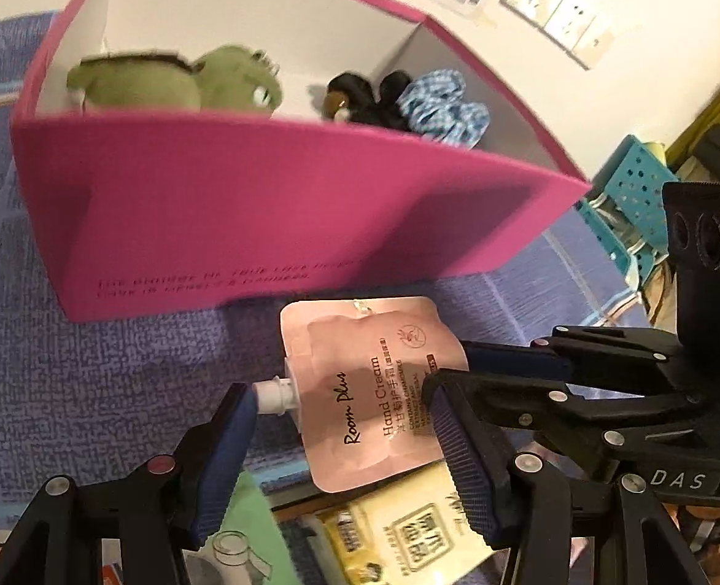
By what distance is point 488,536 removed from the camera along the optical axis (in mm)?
63

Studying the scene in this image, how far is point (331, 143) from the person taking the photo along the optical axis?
0.346ft

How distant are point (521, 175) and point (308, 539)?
186mm

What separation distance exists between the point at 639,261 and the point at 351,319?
114.2 cm

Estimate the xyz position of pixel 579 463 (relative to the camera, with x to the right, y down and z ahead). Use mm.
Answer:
(69, 53, 95)

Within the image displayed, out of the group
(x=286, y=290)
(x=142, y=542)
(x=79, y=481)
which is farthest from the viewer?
(x=286, y=290)

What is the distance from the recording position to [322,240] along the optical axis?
0.15 m

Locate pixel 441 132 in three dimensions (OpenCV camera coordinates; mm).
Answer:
(58, -113, 246)

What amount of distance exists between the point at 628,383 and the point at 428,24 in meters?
0.34

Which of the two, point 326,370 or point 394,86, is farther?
point 394,86

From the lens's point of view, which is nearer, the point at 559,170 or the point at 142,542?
the point at 142,542

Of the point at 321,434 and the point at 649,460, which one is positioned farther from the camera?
the point at 321,434

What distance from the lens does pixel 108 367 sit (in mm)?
128

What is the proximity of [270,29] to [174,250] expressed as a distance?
0.25 m

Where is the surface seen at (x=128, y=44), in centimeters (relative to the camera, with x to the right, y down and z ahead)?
(-18.3, -20.0, 21.2)

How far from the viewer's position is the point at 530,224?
0.23 m

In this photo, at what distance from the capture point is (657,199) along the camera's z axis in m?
0.64

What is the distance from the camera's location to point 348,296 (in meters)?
0.21

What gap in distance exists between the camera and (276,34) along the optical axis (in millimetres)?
266

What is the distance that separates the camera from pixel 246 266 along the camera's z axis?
0.15 metres

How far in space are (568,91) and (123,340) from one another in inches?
26.33

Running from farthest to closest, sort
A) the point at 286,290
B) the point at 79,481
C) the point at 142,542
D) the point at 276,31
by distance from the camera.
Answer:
1. the point at 276,31
2. the point at 286,290
3. the point at 79,481
4. the point at 142,542

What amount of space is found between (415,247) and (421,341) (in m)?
0.06
